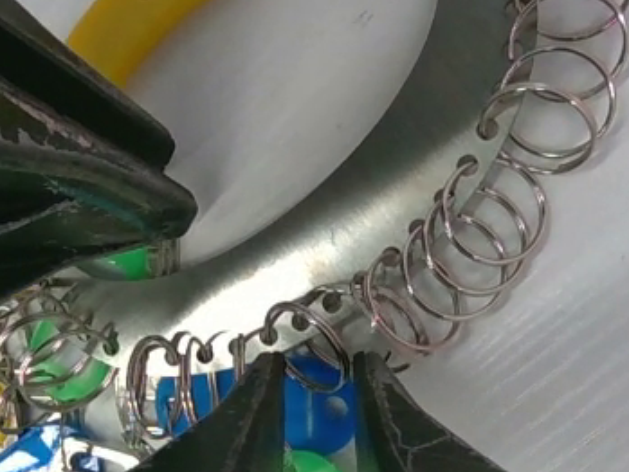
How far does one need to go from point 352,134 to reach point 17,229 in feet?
0.23

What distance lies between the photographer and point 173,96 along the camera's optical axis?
0.543 feet

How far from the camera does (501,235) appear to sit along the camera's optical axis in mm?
147

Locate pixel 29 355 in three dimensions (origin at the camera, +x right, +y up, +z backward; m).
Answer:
(-0.071, -0.030, -0.176)

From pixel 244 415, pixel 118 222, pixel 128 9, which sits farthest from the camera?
pixel 128 9

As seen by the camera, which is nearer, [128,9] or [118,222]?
[118,222]

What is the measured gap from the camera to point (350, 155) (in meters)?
0.15

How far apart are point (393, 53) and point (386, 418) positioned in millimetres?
83

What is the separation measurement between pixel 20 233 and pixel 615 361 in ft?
0.39

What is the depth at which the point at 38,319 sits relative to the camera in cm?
17.4

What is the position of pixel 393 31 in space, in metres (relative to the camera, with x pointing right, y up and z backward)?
(0.017, 0.043, -0.152)

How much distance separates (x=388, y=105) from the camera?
0.500ft

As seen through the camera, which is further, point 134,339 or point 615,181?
point 134,339

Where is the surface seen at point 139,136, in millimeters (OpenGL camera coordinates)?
(-37, 21, -150)

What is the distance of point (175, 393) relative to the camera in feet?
0.54

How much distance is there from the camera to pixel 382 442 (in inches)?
3.64

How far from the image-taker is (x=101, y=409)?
0.17 meters

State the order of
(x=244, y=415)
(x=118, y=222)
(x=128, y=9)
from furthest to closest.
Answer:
(x=128, y=9), (x=118, y=222), (x=244, y=415)

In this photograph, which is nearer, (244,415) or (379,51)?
(244,415)

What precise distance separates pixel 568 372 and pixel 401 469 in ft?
0.24

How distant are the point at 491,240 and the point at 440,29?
0.04m

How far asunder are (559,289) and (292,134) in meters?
0.07

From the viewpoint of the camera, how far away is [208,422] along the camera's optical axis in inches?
3.94
